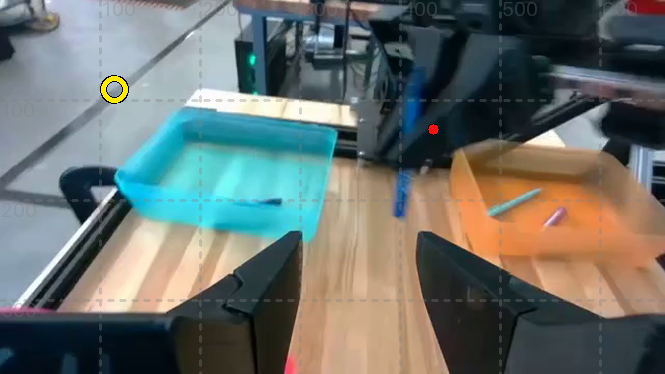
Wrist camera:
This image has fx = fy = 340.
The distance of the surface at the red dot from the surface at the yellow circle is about 302 cm.
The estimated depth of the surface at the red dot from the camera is 18 cm.
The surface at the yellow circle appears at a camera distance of 254 cm.
